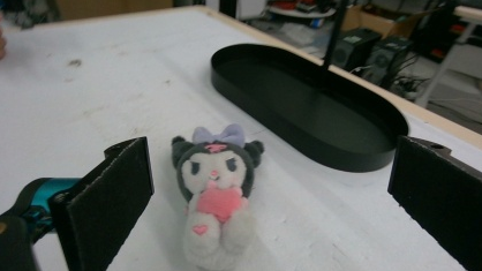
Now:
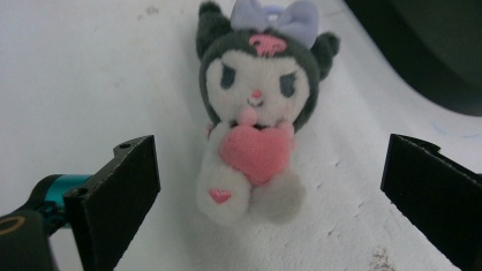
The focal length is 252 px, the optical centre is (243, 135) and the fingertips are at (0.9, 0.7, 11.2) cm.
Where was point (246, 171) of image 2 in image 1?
[215, 212]
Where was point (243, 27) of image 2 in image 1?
[200, 142]
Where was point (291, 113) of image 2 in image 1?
[237, 180]
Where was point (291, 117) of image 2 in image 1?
[238, 182]
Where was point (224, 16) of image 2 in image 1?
[187, 141]
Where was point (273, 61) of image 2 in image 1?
[220, 154]
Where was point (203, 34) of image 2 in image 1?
[176, 153]
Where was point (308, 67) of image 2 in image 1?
[241, 154]
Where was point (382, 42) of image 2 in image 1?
[291, 141]
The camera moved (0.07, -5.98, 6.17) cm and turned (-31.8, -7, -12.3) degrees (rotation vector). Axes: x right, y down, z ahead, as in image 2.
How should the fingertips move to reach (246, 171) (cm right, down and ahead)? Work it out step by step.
In image 1: (215, 212)
Lens distortion: small
Corrected for the turn = (215, 212) rotated by (31.8, 7, 12.3) degrees = (246, 65)
Shift in y = 65 - 171 = -106 px
Pixels from centre = 65 - 135 = -70 px
Depth = (focal length * move down - pixels from centre * move ahead) / shift = (252 * (-5.98) - (-70) * 6.17) / (-106) = (-1506.96 - (-431.9)) / (-106) = -1075.06 / (-106) = 10.1 cm
Right of the camera = (x - centre x) * depth / focal length = (246 - 243) * 10.1 / 252 = 0.1 cm
Down from the camera = (y - centre y) * depth / focal length = (171 - 135) * 10.1 / 252 = 1.4 cm
Offset = (right, down, depth) - fingertips = (0.1, 1.4, 10.1) - (0.9, 0.7, 11.2) = (-0.8, 0.7, -1.1) cm
If I closed now, would that point be between the fingertips? yes
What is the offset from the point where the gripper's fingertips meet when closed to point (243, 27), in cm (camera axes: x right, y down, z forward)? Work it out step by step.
In image 1: (200, 142)
Lens distortion: small
Corrected for the turn = (200, 142) rotated by (31.8, 7, 12.3) degrees = (244, -18)
Shift in y = -18 - 27 = -45 px
Pixels from centre = -18 - 135 = -153 px
Depth = (focal length * move down - pixels from centre * move ahead) / shift = (252 * (-5.98) - (-153) * 6.17) / (-45) = (-1506.96 - (-944.01)) / (-45) = -562.95 / (-45) = 12.5 cm
Right of the camera = (x - centre x) * depth / focal length = (243 - 243) * 12.5 / 252 = 0.0 cm
Down from the camera = (y - centre y) * depth / focal length = (27 - 135) * 12.5 / 252 = -5.4 cm
Offset = (right, down, depth) - fingertips = (0.0, -5.4, 12.5) - (0.9, 0.7, 11.2) = (-0.9, -6.1, 1.3) cm
If I closed now, would that point be between the fingertips? no
